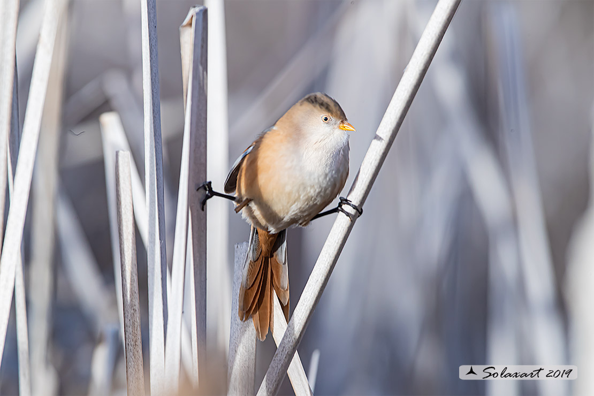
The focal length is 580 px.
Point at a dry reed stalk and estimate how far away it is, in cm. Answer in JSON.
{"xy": [197, 170], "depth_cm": 26.9}
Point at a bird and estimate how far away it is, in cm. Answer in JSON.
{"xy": [286, 195], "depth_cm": 29.2}
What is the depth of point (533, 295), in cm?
40.9
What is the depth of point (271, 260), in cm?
32.5
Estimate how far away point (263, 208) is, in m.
0.303
